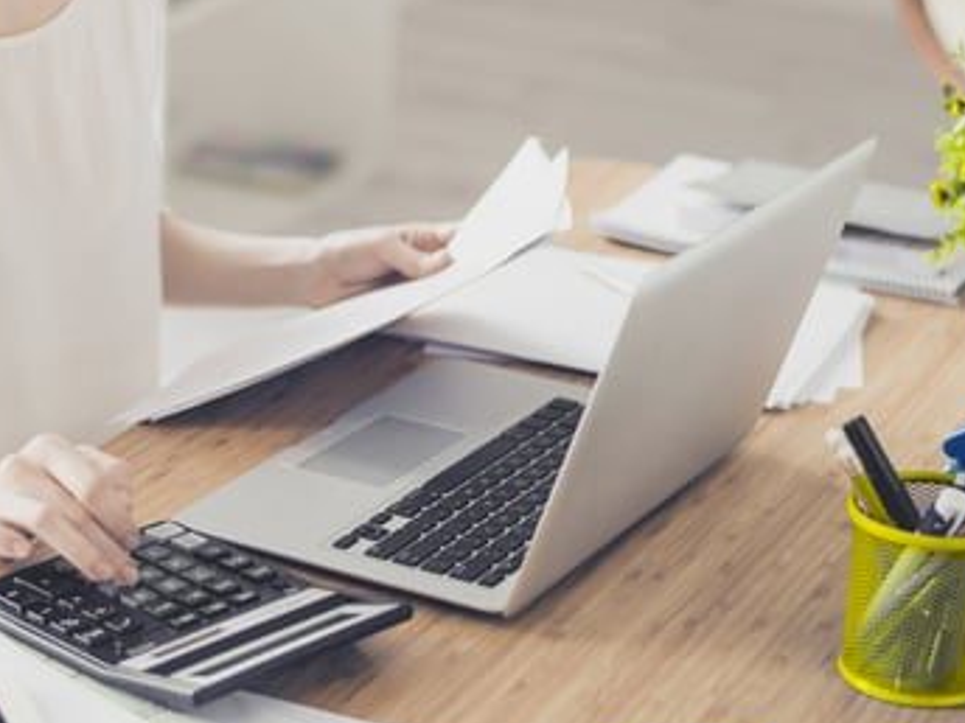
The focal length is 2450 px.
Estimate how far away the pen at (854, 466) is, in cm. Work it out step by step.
Edge pixels: (828, 427), (876, 515)
Physical size across the view ≈ 5.6 cm
Size in pixels = √((876 − 828)² + (515 − 427)²) = 100 px
Depth = focal length × physical size / size in pixels = 2450 × 5.6 / 100 = 137.2 cm
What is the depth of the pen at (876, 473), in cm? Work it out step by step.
Edge pixels: (851, 418), (914, 530)
Physical size across the view ≈ 7.1 cm
Size in pixels = √((914 − 851)² + (530 − 418)²) = 129 px
Depth = focal length × physical size / size in pixels = 2450 × 7.1 / 129 = 134.8 cm
